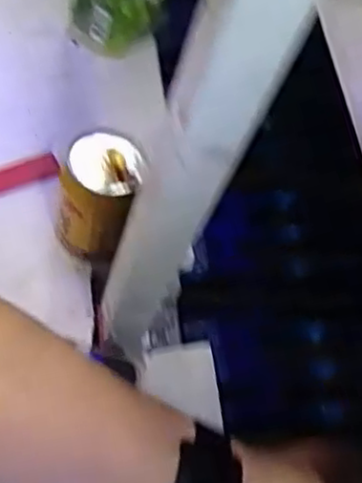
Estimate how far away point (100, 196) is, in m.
0.497
